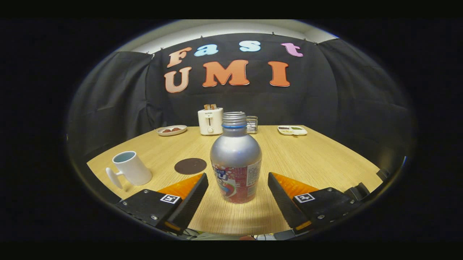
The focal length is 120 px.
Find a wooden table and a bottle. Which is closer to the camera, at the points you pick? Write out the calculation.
Wooden table: pixel (307, 159), depth ≈ 32.9 cm
Bottle: pixel (236, 159), depth ≈ 13.9 cm
Comparison: 13.9 < 32.9
Closer: bottle
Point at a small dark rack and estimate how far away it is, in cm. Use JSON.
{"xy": [252, 124], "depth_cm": 65.9}
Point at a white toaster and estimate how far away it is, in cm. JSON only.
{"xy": [210, 121], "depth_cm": 64.7}
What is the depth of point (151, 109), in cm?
91.0
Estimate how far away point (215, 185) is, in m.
0.256
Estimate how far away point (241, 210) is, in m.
0.169
